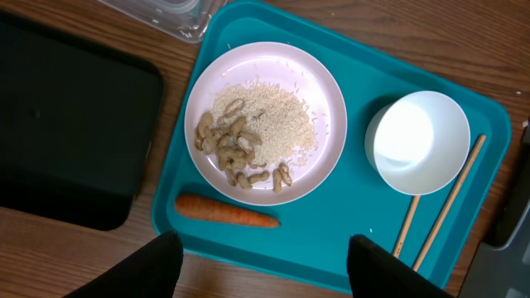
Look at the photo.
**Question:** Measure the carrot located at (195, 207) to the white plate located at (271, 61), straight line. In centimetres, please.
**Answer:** 18.8 cm

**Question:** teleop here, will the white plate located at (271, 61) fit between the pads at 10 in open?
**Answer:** Yes

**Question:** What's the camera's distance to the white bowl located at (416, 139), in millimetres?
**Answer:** 348 mm

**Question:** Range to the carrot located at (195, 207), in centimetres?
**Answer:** 30.6 cm

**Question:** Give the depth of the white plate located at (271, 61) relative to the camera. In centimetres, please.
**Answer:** 30.9 cm

